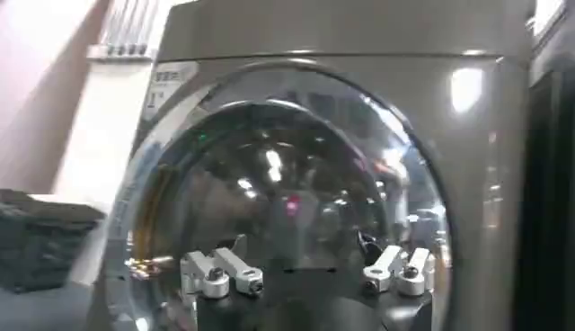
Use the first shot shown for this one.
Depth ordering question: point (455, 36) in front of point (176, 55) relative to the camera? Yes
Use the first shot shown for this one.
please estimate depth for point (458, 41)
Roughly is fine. 15 inches
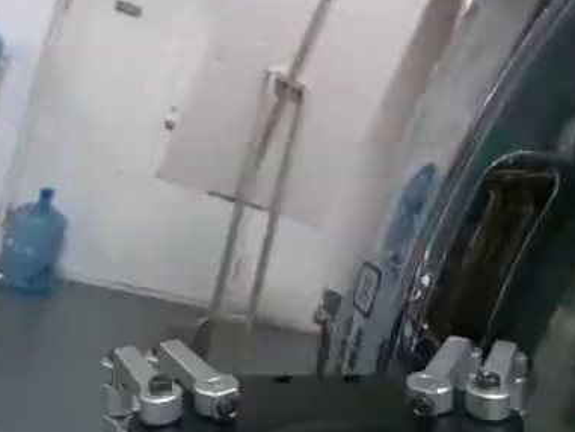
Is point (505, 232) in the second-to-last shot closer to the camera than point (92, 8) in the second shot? Yes
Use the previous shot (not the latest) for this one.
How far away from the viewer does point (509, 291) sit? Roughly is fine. 13 inches
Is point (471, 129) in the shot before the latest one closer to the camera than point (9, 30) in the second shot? Yes
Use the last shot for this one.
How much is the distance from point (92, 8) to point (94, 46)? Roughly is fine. 9 inches
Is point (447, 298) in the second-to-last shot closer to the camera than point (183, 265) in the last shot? Yes
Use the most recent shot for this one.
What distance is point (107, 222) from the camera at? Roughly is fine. 121 inches
